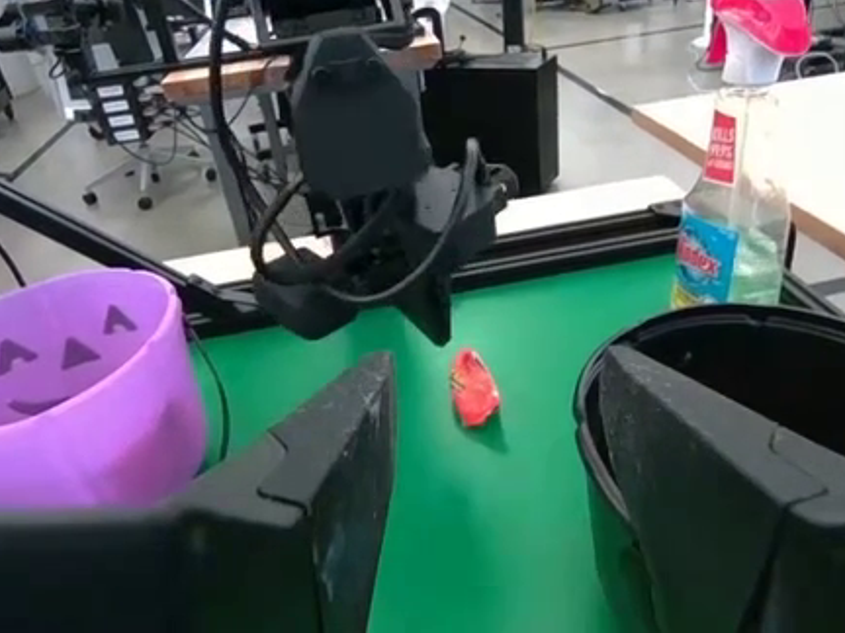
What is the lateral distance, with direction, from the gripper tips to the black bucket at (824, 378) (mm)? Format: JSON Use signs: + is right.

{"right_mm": 197}

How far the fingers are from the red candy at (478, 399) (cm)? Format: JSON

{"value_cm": 38.7}

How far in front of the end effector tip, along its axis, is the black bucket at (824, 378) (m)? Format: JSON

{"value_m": 0.201}

